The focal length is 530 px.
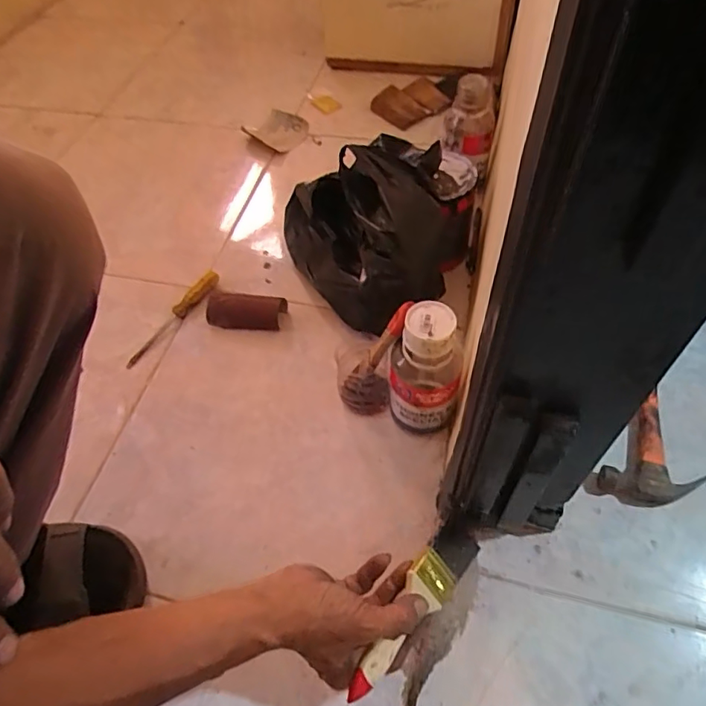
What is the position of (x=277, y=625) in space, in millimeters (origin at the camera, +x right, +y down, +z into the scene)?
(-55, 198, 390)

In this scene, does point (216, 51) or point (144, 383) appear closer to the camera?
point (144, 383)

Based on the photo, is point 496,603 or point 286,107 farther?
point 286,107

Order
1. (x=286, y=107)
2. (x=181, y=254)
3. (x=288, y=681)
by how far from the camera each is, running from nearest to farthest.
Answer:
1. (x=288, y=681)
2. (x=181, y=254)
3. (x=286, y=107)

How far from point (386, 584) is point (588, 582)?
0.197 m

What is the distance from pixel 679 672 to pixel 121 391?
2.151 feet

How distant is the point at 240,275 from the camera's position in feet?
2.576

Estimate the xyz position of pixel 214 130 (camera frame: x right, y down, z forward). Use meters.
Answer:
(-0.262, -0.421, 1.013)

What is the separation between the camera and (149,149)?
1.024 metres

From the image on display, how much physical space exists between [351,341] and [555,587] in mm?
364

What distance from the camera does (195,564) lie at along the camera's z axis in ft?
1.789

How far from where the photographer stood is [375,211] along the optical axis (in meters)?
0.623

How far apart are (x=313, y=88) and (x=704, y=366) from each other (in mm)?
863

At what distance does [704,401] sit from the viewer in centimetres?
61.0

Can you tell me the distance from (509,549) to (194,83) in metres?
1.094

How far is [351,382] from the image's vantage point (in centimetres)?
60.0

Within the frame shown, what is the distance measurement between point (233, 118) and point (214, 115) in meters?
0.041

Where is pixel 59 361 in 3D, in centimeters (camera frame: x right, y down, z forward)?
(-19.9, 0.6, 36.3)

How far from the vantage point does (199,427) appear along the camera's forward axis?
0.640 metres

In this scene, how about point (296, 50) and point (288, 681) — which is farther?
point (296, 50)

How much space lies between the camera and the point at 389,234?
1.975ft

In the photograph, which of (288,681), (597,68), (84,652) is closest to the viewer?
(597,68)

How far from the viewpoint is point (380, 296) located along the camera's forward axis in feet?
2.116
